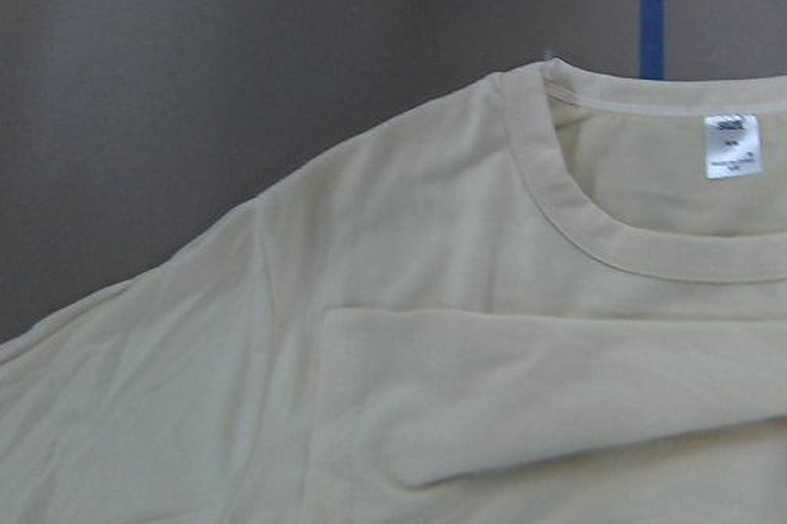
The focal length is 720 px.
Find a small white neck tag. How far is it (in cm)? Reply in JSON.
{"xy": [729, 133], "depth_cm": 29.4}
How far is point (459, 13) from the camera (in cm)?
33.2
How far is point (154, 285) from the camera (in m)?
0.319
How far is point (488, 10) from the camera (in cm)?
33.0
